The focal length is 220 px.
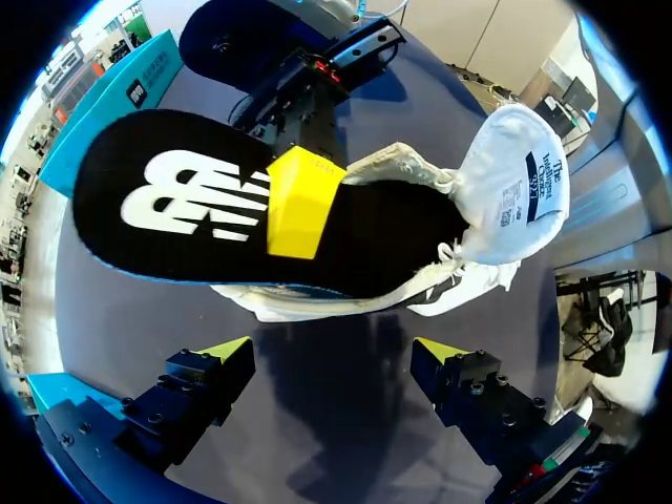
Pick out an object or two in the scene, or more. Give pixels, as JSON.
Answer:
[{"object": "insole", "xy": [190, 201]}, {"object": "pulled-back tongue", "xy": [515, 179]}]

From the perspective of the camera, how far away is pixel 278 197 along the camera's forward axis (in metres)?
0.074

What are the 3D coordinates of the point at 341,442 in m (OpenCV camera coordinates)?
(0.007, 0.187, 0.166)

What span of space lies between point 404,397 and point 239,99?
449 mm

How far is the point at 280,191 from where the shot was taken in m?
0.074

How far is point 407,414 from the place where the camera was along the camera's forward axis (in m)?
0.174

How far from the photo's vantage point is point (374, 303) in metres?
0.111

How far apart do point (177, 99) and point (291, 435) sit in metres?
0.566

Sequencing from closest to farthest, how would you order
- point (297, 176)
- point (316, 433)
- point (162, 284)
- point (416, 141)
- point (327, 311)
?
point (297, 176) → point (327, 311) → point (316, 433) → point (162, 284) → point (416, 141)

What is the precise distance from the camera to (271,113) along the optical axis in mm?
102

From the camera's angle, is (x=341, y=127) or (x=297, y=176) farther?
(x=341, y=127)

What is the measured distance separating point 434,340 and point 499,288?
4.15 inches

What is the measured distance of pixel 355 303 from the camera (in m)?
0.112

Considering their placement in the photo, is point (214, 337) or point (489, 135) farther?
point (214, 337)

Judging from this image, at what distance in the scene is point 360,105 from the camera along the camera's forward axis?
258 mm

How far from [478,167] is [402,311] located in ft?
0.471

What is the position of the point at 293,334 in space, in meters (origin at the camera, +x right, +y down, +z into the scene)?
(-0.037, 0.070, 0.191)

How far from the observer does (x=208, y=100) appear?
26.3 cm
